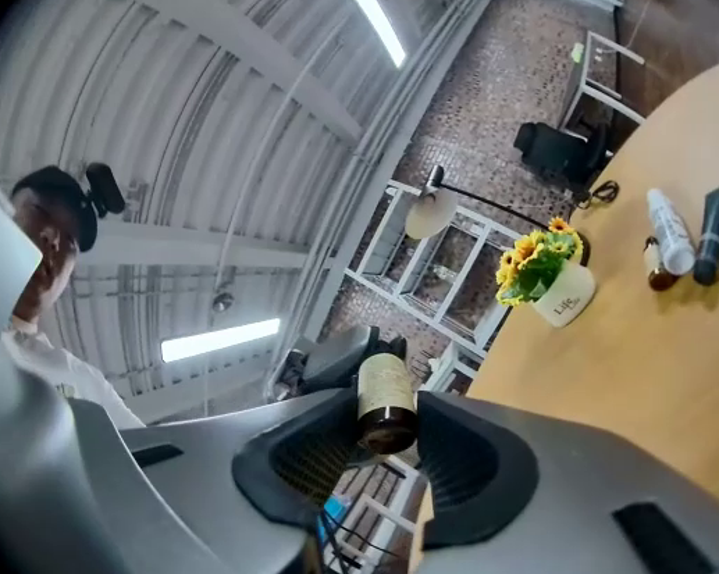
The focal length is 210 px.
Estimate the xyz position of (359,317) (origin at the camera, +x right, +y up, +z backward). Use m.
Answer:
(-0.004, -0.417, -2.845)

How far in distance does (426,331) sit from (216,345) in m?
2.206

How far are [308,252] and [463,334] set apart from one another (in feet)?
6.891

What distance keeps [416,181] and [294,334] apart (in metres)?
2.653

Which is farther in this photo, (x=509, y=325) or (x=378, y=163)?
(x=378, y=163)

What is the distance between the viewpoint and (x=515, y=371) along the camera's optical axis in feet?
1.326

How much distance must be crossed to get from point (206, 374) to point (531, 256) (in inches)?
125.05

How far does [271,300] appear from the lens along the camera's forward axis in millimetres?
2886

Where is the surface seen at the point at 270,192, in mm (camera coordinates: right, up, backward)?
(-963, 994, -2069)

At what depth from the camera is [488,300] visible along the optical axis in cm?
201.4

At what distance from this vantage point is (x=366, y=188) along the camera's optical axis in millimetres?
2686

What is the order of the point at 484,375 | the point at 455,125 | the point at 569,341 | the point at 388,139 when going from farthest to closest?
the point at 388,139 → the point at 455,125 → the point at 484,375 → the point at 569,341

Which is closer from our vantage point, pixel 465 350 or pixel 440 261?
pixel 465 350

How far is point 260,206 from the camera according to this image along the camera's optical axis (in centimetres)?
207.5

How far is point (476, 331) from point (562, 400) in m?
1.921

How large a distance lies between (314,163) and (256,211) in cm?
89.3

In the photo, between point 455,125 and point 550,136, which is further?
point 455,125

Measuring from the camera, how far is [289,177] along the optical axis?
7.023 ft

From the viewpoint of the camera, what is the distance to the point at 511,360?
0.465m

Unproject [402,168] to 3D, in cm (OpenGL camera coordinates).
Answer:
(52.7, 153.0, -244.2)

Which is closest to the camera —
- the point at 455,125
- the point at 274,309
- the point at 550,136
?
the point at 550,136

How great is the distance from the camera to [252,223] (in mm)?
2099

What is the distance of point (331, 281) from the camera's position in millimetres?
3017
